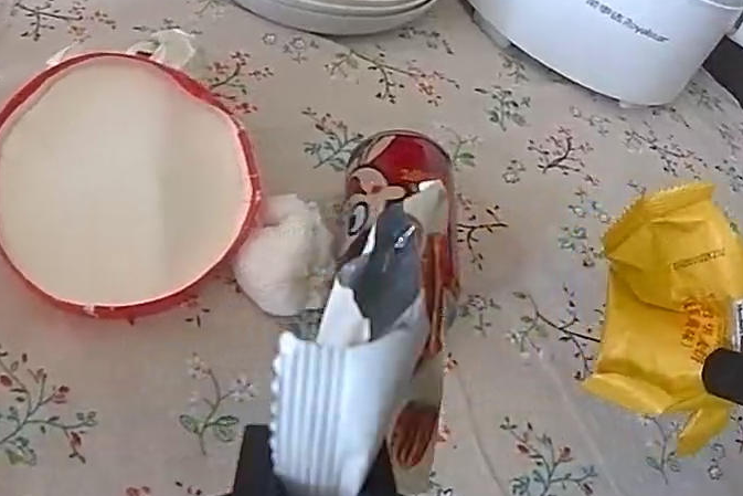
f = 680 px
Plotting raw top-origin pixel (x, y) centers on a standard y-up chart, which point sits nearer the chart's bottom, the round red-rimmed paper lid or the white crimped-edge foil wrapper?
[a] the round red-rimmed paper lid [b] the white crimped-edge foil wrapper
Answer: a
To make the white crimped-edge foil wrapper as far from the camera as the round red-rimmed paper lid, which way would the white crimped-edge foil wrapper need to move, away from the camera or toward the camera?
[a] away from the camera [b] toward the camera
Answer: a
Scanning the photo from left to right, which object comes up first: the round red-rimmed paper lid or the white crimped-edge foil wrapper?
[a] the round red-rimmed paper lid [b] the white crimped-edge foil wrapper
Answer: a
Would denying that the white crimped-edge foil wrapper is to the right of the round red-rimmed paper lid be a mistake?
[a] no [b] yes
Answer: b
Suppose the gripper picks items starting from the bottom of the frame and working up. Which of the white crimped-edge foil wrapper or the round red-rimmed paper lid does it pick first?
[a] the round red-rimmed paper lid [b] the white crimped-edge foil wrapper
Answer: b
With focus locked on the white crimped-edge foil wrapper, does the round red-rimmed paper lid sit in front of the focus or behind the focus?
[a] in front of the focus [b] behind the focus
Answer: b
